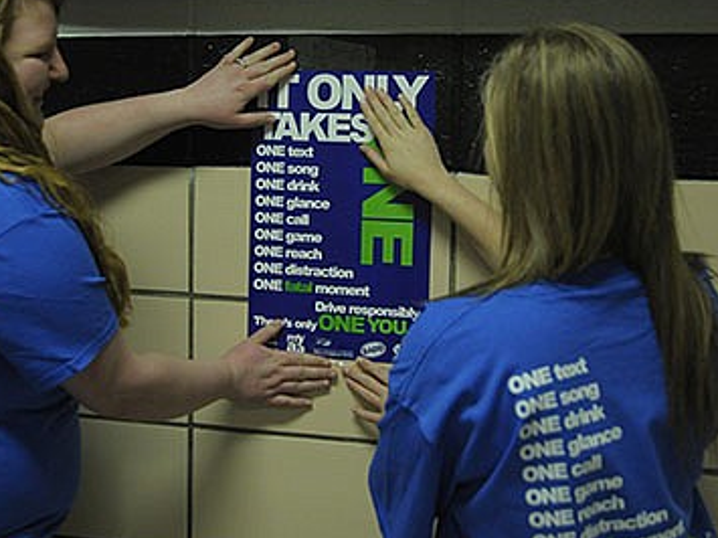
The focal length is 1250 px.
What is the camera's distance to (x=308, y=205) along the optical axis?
6.22ft

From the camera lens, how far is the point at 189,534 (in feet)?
6.63

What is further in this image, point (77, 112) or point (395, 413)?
point (77, 112)

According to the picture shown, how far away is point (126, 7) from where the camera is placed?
196cm

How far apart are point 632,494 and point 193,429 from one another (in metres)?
0.86

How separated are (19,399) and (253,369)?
16.8 inches

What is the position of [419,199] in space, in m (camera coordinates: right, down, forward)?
(0.09, -0.10, 1.85)

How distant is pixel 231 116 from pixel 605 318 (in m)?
0.77

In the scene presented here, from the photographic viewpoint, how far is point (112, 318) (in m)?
1.51

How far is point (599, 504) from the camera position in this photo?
134 centimetres

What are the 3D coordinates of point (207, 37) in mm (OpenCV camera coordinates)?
(-236, -361, 1924)

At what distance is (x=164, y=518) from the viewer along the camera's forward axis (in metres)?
2.04

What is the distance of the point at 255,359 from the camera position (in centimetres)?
188

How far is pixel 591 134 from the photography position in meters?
1.30

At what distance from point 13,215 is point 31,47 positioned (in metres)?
0.28

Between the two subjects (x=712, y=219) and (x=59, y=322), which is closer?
(x=59, y=322)

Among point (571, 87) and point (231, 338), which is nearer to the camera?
point (571, 87)

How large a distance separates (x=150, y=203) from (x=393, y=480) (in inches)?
30.5

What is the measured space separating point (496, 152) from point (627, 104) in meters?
0.14

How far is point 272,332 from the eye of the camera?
75.5 inches

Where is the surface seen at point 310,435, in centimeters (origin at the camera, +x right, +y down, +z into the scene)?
(-8, 26, 194)
